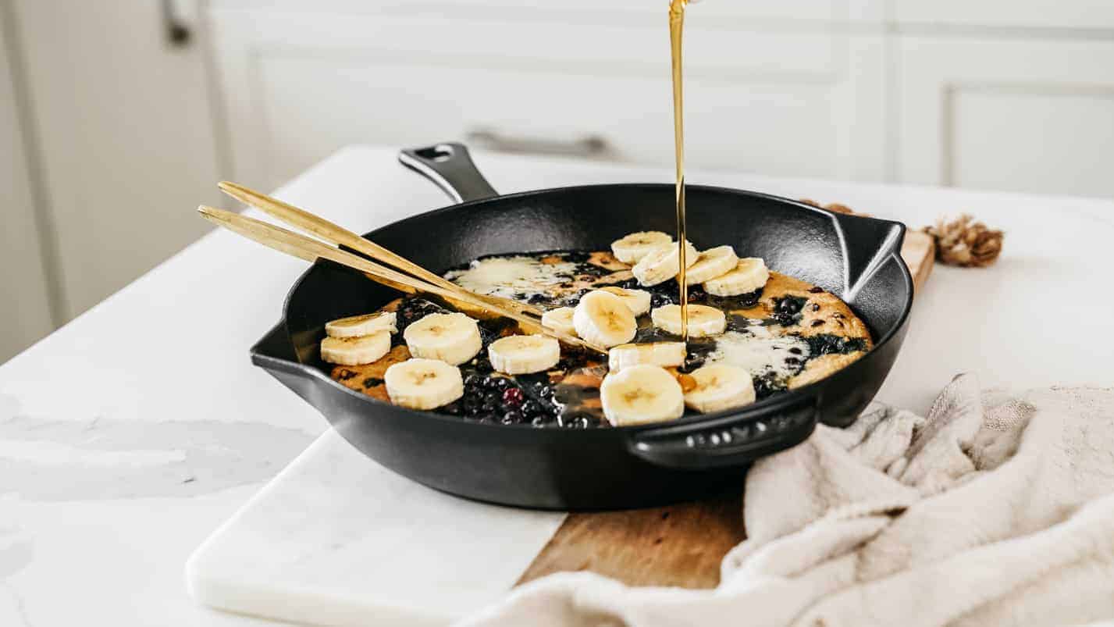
Operator: Tell me how far into the scene the banana slice @ (641, 396) sits, measured from the camera. In cm, please. Reply in plain English.
Robot: That's 87 centimetres.
Operator: Range to the baked pancake (cm)? Reply in plain English.
Robot: 90 centimetres or so.
Operator: Compute the depth of the gold tongs in camera coordinates. In cm, please. Reply in plain English.
Robot: It's roughly 98 centimetres from the lens.
Operator: Does the black cast iron skillet sit beyond the 200 centimetres mark from the camera? Write 1 for yes and 0 for no.
Robot: 0
